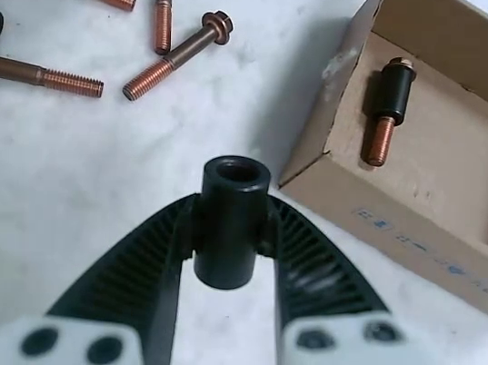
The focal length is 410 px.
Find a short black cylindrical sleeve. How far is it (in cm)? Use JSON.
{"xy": [231, 225], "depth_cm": 11.7}
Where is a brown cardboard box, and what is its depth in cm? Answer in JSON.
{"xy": [328, 143], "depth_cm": 17.7}
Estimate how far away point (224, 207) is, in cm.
11.5
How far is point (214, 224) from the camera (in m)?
0.119
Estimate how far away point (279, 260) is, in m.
0.101
